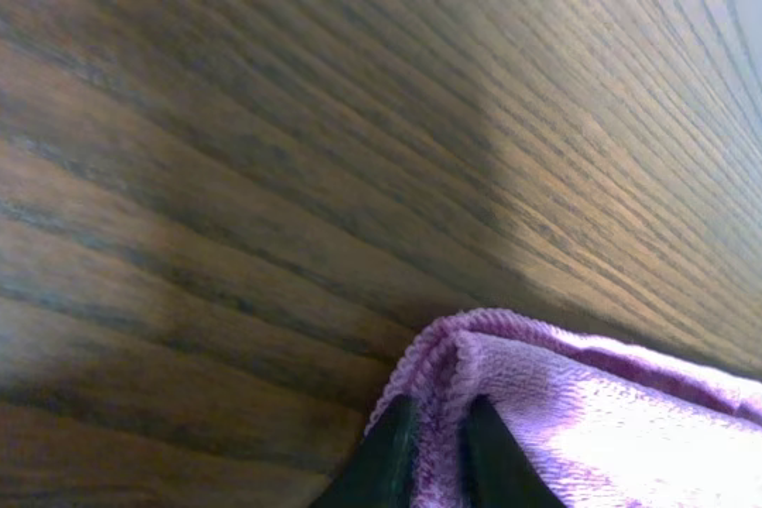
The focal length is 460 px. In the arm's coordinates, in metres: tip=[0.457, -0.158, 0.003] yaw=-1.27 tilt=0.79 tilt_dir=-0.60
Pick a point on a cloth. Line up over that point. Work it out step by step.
Cloth: pixel (648, 431)
Going straight down, the gripper lands at: (426, 414)
Gap right in the picture ~ 0.082 m
Gap up in the picture ~ -0.021 m
Picture right, in the arm's axes = (cos(yaw), sin(yaw)) = (cos(-1.27), sin(-1.27)) = (0.296, -0.955)
Picture up, in the arm's axes = (-sin(yaw), cos(yaw)) = (0.955, 0.296)
Move = gap right * picture right + gap up * picture up = 0.082 * (0.296, -0.955) + (-0.021) * (0.955, 0.296) = (0.004, -0.085) m
Target = tip + move = (0.457, -0.158) + (0.004, -0.085) = (0.461, -0.243) m
Distance to move = sqrt(0.004**2 + (-0.085)**2) = 0.085 m
Lined up before moving (within 0.02 m)? 0.085 >= 0.02, so no
